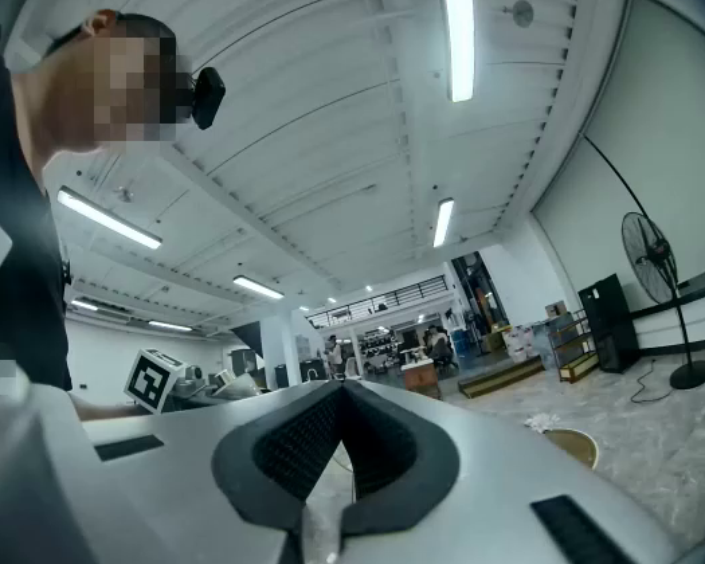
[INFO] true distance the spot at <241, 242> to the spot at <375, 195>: 1.94 m
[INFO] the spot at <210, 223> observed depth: 2.11 m
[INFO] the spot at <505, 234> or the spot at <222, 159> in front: the spot at <222, 159>
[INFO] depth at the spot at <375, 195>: 2.43 m
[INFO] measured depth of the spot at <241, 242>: 2.60 m
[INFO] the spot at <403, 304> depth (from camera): 6.61 m
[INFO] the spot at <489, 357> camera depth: 4.30 m
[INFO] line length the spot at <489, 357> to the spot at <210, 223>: 6.11 m
